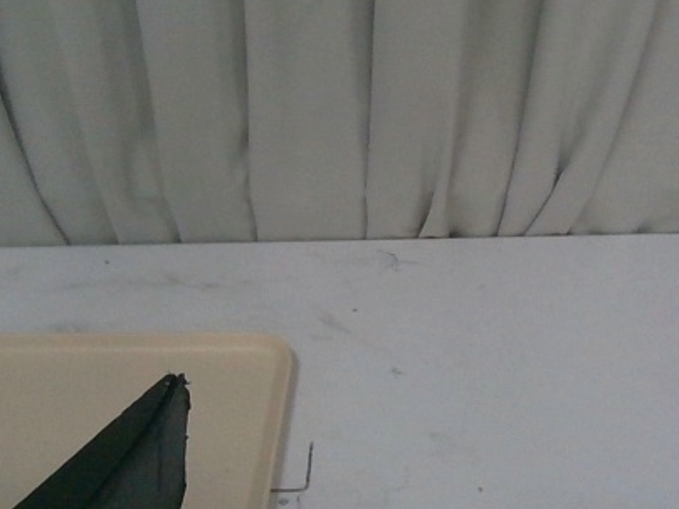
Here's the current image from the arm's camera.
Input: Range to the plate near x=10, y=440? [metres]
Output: approx. 0.45 metres
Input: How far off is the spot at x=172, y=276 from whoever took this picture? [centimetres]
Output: approx. 60 centimetres
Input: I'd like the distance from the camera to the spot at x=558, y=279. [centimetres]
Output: approx. 57 centimetres
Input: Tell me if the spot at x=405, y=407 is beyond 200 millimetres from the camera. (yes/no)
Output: yes
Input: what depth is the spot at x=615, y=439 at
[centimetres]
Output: approx. 43 centimetres
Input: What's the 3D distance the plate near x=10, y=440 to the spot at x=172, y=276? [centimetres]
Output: approx. 19 centimetres
